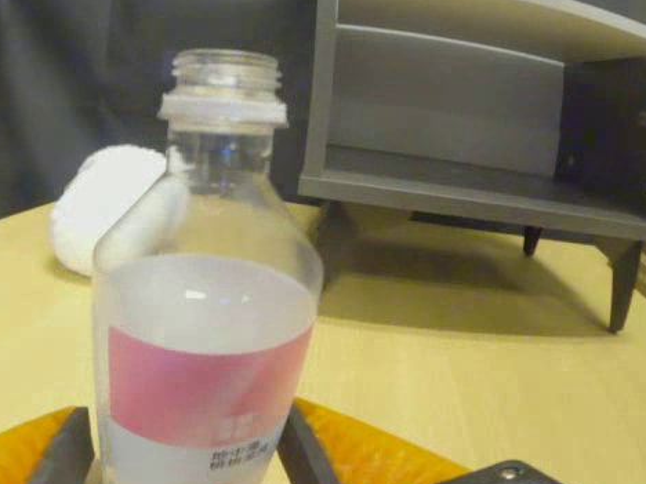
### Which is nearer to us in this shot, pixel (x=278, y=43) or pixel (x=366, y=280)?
Pixel (x=366, y=280)

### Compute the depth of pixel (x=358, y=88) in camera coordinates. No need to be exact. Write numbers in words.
Fifty-seven centimetres

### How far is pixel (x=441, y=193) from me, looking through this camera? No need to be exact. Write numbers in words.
Thirty-seven centimetres

